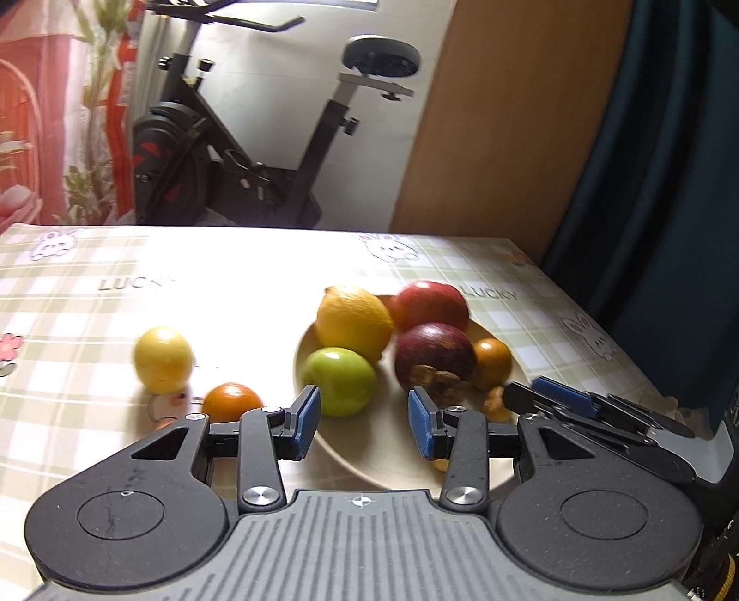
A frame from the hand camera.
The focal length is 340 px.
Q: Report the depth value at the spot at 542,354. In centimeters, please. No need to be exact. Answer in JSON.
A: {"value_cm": 34}
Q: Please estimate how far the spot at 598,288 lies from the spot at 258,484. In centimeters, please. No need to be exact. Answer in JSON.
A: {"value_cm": 62}
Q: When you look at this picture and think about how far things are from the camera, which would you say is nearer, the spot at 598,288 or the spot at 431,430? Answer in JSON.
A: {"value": "spot at 431,430"}
